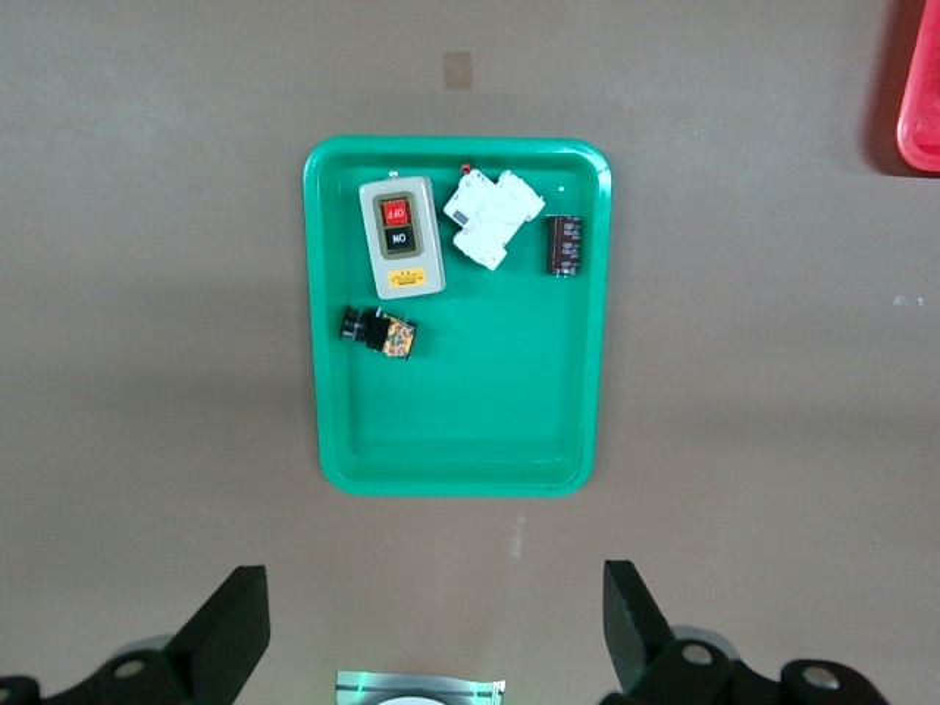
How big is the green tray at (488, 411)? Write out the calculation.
Physical size ≈ 33.1 cm
Edges: (456, 137), (456, 494)
Size in pixels = 494 - 137 = 357 px
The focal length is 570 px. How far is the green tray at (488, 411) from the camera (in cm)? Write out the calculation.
Distance = focal length * physical size / size in pixels = 570 * 33.1 / 357 = 52.8 cm
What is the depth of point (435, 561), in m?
0.611
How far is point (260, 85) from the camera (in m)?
0.483
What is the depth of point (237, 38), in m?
0.473
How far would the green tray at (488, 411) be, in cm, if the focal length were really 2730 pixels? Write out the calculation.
Distance = focal length * physical size / size in pixels = 2730 * 33.1 / 357 = 253.1 cm
